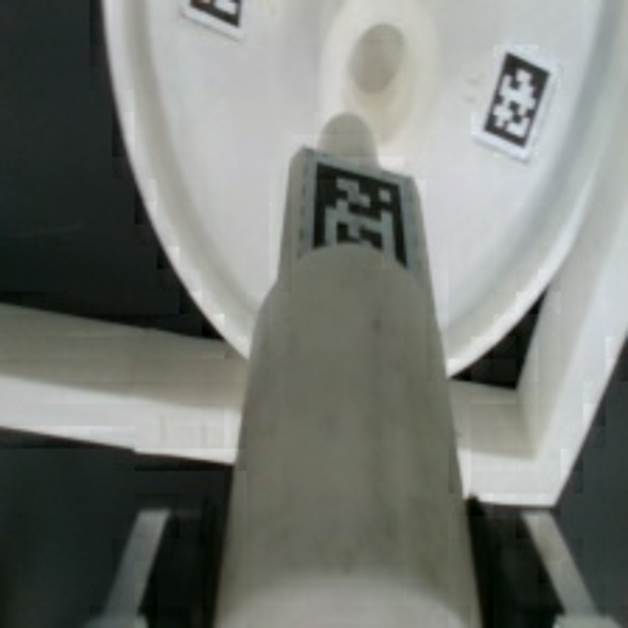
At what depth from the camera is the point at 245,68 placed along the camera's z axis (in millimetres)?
185

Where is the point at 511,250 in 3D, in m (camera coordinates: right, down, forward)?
(0.092, -0.016, 0.211)

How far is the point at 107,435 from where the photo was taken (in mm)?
222

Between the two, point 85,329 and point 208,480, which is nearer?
point 85,329

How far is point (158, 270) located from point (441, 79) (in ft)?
0.474

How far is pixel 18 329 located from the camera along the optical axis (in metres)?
0.228

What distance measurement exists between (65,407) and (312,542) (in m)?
0.197

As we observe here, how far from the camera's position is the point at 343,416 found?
0.240 feet

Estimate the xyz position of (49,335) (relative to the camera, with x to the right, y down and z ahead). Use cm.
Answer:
(-13.8, 0.7, 22.8)

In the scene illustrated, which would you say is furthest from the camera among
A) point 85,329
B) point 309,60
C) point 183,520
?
point 85,329

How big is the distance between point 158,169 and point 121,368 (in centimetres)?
6.7

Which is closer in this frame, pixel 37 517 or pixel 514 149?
pixel 514 149

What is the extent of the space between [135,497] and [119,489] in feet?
0.035

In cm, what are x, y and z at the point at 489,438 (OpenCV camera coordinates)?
(9.0, 3.8, 23.3)

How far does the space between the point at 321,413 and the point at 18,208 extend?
205 millimetres

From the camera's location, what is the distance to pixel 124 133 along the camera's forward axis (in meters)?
0.181

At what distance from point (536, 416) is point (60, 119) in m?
0.243

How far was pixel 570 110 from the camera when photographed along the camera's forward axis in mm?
189

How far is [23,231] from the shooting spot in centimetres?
21.8

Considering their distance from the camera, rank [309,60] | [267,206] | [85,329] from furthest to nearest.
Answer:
[85,329] → [267,206] → [309,60]

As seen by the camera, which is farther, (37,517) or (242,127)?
(37,517)

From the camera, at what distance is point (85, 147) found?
20.2 cm

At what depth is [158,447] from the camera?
22.6cm
